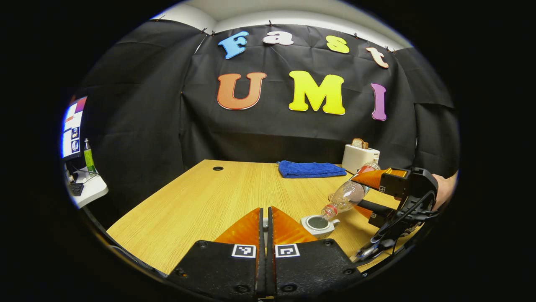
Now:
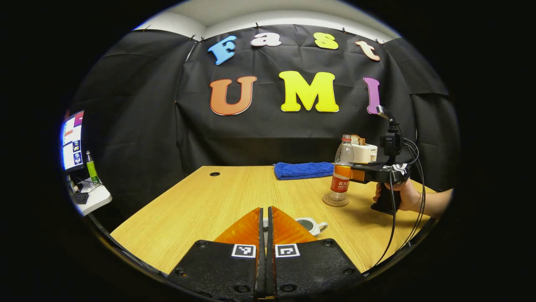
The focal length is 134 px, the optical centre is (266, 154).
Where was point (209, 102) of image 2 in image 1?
[216, 96]
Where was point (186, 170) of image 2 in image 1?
[186, 163]
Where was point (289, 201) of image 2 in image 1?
[296, 200]
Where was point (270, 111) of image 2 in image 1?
[277, 109]
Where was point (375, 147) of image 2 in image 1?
[377, 152]
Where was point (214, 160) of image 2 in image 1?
[217, 154]
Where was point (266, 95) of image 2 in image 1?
[275, 93]
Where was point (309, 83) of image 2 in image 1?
[318, 84]
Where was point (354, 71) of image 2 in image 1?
[363, 76]
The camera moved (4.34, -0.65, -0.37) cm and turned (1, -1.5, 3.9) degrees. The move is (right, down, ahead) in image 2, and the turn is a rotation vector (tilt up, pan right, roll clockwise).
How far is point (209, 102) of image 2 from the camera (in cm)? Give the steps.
Match in image 1: (216, 96)
Lens distortion: too large to triangulate
Depth by eye ≈ 74.9 cm
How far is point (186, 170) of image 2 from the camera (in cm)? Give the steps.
Match in image 1: (186, 163)
Lens distortion: too large to triangulate
Depth by eye ≈ 82.3 cm
